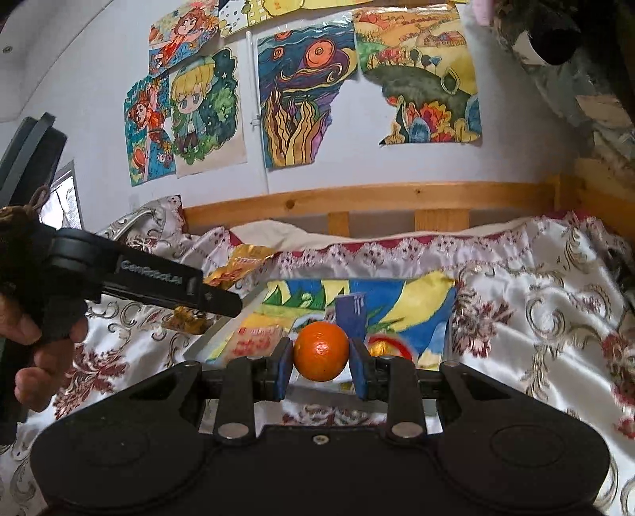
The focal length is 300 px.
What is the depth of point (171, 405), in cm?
6.1
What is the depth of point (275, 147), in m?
0.69
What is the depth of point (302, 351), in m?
0.13
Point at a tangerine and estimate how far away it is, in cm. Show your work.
Location: (322, 346)
Opposite edges: (321, 320), (321, 382)
Size in pixels = 382 − 320 = 62 px
Real size ≈ 3.0 cm
Depth = focal length × real size ÷ size in pixels = 300 × 3.0 ÷ 62 = 14.5 cm
